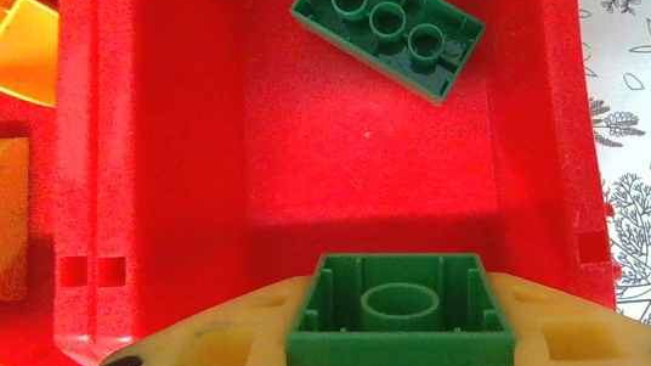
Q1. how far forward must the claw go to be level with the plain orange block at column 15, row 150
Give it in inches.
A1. 3.7

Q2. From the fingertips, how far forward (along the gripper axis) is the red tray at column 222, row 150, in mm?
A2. 77

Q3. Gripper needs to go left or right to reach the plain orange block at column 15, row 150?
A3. left

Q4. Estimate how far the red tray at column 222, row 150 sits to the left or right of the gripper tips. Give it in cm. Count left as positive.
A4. 6.0

